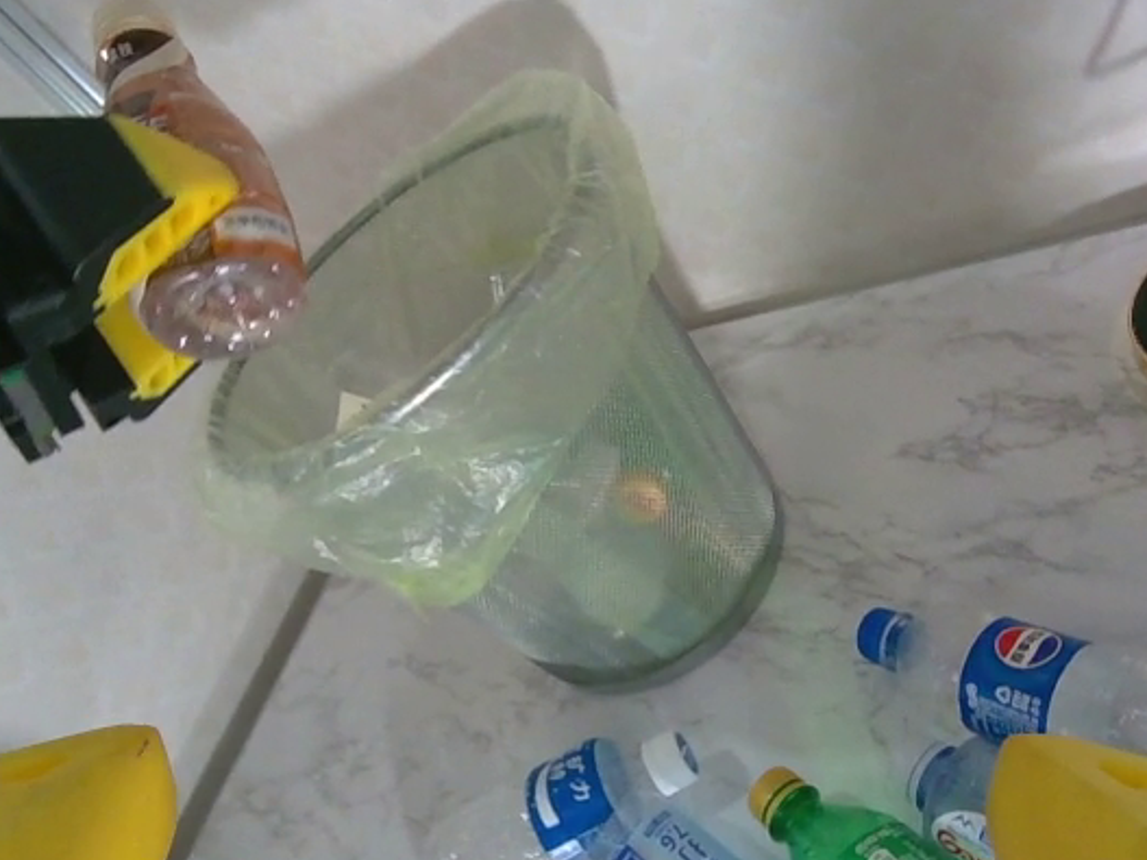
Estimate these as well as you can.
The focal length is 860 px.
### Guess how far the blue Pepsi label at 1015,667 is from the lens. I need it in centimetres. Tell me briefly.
The estimated depth of the blue Pepsi label at 1015,667 from the camera is 37.2 centimetres.

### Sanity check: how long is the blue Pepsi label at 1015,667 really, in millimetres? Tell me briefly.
The longest side of the blue Pepsi label at 1015,667 is approximately 54 millimetres.

